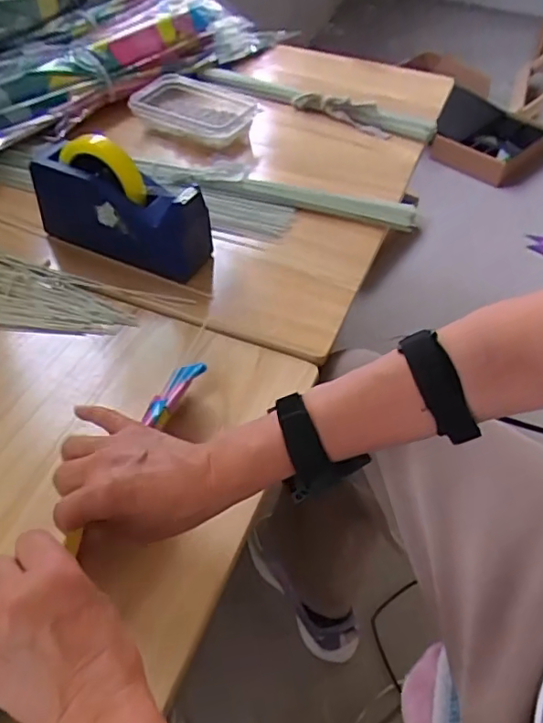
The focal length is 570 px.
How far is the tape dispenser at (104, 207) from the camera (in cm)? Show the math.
Edges: (32, 184), (212, 242)
True span ≈ 21.9 cm
Span in pixels = √((212 - 32)² + (242 - 184)²) = 189 px
Distance from the camera = focal length × true span / span in pixels = 570 × 21.9 / 189 = 66.0 cm
